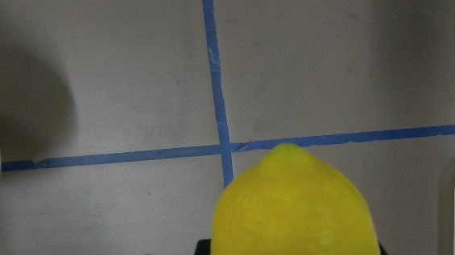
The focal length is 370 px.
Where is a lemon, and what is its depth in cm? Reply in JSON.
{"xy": [295, 247], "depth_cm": 10.5}
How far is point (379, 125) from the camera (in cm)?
36.1
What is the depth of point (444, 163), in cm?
37.0
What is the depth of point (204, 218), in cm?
38.2
